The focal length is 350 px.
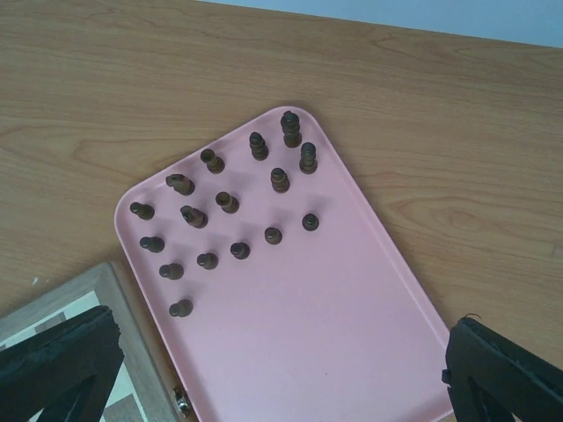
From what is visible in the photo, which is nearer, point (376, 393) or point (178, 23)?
point (376, 393)

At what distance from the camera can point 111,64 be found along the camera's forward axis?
0.384 m

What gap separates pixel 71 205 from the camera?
1.162 feet

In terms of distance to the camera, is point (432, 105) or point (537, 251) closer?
point (537, 251)

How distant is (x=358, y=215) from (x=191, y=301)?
0.575 ft

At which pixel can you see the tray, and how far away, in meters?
(334, 352), 0.301 meters

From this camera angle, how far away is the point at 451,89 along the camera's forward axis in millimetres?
341

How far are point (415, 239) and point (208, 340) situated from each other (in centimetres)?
21.1

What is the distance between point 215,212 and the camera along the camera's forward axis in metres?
0.336

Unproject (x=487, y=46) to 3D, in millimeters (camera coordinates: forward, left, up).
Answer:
(347, -210, 167)

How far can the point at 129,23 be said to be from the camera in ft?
1.287

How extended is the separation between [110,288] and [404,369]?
0.877 ft

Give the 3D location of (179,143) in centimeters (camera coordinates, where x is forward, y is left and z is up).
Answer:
(35.7, 10.6, 6.9)

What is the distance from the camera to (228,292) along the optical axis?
1.048 feet

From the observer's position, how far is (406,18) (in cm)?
34.9

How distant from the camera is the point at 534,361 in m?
0.066

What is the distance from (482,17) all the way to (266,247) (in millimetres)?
304

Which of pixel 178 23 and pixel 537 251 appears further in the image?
pixel 178 23
